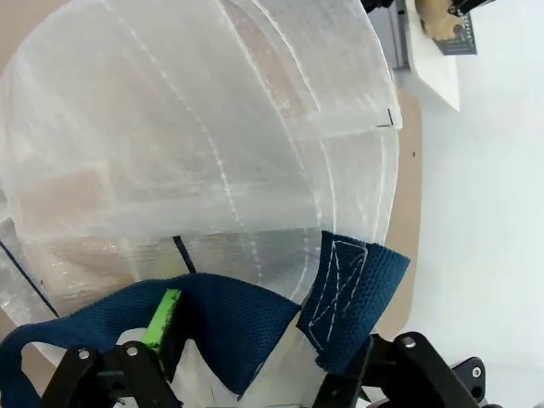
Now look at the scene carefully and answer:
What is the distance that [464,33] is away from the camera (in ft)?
2.967

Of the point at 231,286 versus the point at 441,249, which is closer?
the point at 231,286

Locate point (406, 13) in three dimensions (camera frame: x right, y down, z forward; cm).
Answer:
(41.5, -58.6, 86.3)

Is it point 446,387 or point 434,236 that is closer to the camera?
point 446,387

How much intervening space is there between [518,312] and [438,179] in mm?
669

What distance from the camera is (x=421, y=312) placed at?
135.3 cm

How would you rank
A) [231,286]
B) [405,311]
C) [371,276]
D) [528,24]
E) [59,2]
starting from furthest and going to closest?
[528,24] > [405,311] > [59,2] > [231,286] > [371,276]

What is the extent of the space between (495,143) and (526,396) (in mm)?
1100

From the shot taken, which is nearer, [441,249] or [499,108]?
[499,108]

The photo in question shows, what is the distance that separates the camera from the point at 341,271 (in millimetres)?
102

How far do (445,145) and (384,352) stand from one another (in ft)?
4.633

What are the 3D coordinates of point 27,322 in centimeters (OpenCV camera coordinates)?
(-19.8, 9.6, 20.9)

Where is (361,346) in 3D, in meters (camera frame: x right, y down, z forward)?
(0.027, 0.043, 0.093)

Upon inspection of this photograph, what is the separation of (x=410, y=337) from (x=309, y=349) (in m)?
0.032

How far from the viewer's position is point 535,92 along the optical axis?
97.9 centimetres

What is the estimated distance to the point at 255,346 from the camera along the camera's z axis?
0.105 meters

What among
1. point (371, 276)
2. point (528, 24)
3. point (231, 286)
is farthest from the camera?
point (528, 24)

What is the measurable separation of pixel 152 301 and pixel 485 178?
4.548ft

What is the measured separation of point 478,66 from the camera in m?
1.128

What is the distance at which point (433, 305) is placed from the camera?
4.317 ft

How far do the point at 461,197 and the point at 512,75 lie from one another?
0.561 meters

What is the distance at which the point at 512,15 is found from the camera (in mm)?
976

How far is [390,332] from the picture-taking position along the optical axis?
74.4 cm
